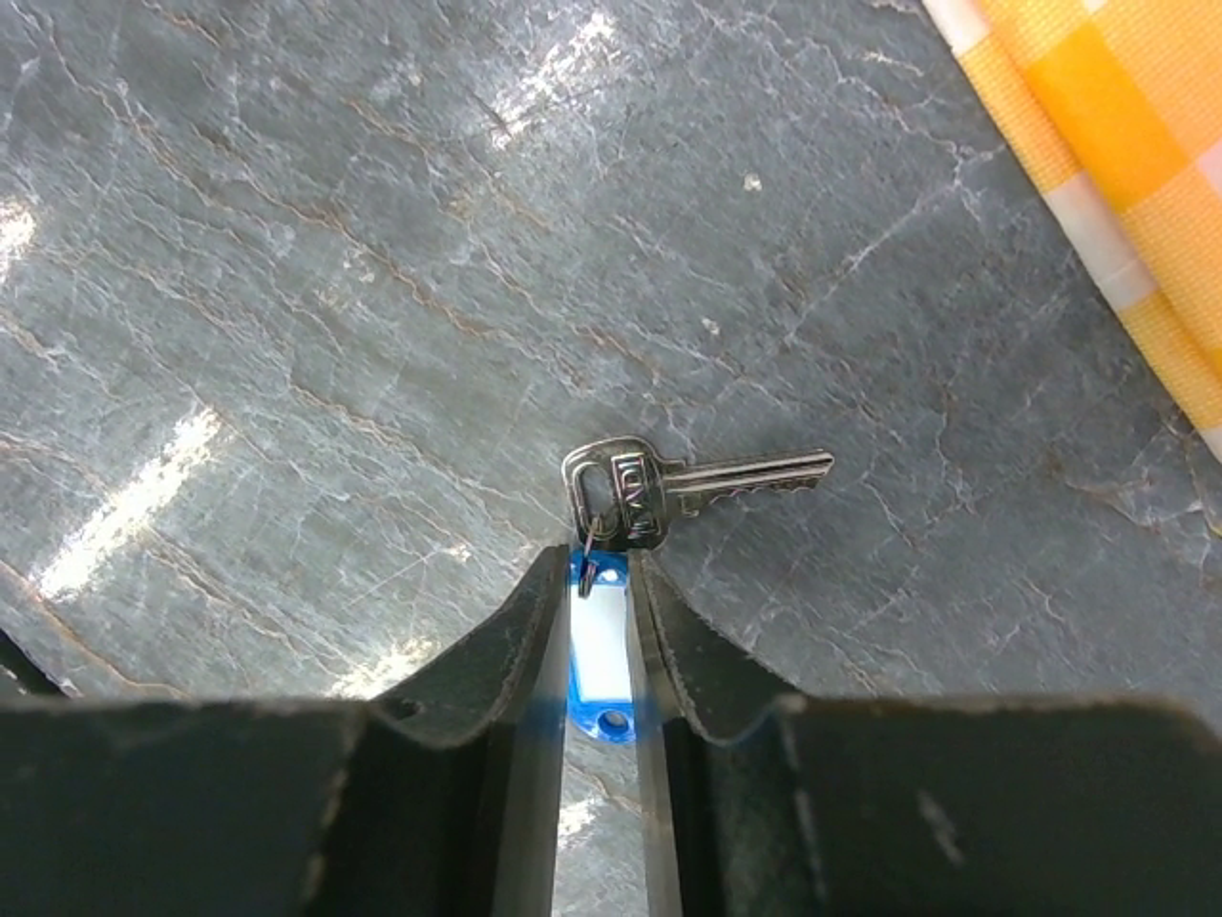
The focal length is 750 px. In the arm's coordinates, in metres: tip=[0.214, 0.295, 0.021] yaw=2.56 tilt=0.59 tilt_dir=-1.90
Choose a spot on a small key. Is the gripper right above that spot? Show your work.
Small key: pixel (655, 488)
Spot straight below the gripper: (601, 556)
Gap right in the image ≈ 0.010 m
Gap up in the image ≈ 0.014 m
Image right, in the arm's axes = (cos(yaw), sin(yaw)) = (cos(2.56), sin(2.56)) = (-0.836, 0.549)
Image up, in the arm's axes = (-sin(yaw), cos(yaw)) = (-0.549, -0.836)
Move = gap right × image right + gap up × image up = 0.010 × (-0.836, 0.549) + 0.014 × (-0.549, -0.836) = (-0.016, -0.006) m
New position = tip + move = (0.214, 0.295) + (-0.016, -0.006) = (0.198, 0.289) m
Length of the move = √((-0.016)² + (-0.006)²) = 0.017 m
Lined up (within 0.02 m)? 0.017 < 0.02, so yes
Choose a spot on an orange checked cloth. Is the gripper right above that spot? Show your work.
Orange checked cloth: pixel (1100, 90)
Spot straight below the gripper: (601, 556)
Gap right in the image ≈ 0.076 m
Gap up in the image ≈ 0.082 m
Image right, in the arm's axes = (cos(yaw), sin(yaw)) = (cos(2.56), sin(2.56)) = (-0.836, 0.549)
Image up, in the arm's axes = (-sin(yaw), cos(yaw)) = (-0.549, -0.836)
Move = gap right × image right + gap up × image up = 0.076 × (-0.836, 0.549) + 0.082 × (-0.549, -0.836) = (-0.109, -0.027) m
New position = tip + move = (0.214, 0.295) + (-0.109, -0.027) = (0.105, 0.268) m
Length of the move = √((-0.109)² + (-0.027)²) = 0.112 m
Lined up (within 0.02 m)? 0.112 ≥ 0.02, so no
